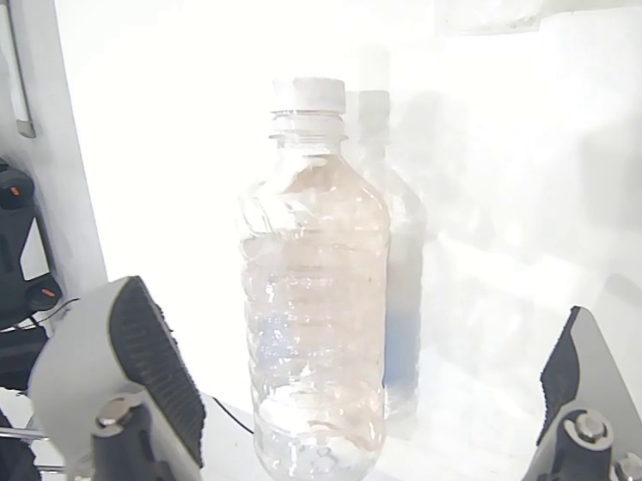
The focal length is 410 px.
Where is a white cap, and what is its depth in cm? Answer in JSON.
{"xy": [295, 95], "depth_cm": 14.6}
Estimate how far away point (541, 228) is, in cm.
16.1
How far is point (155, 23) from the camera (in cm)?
22.4
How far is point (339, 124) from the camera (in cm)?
15.9
